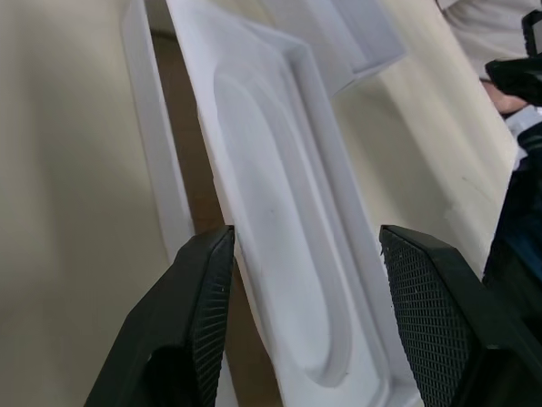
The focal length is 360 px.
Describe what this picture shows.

Two black gripper fingers are on either side of a long white box-like tray with a rounded recess, with other white box parts nearby and part of a person at the right edge.

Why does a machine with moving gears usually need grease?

Grease reduces friction and wear between the gear teeth.

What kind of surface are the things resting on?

They are on a plain, cream-coloured surface.

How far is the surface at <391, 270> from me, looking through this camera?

about 0.096 m

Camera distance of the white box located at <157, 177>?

about 0.121 m

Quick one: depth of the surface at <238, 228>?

about 0.118 m

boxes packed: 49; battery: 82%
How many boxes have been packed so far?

49 boxes

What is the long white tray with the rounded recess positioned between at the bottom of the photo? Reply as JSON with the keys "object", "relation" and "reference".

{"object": "long white tray", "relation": "between", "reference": "two black gripper fingers"}

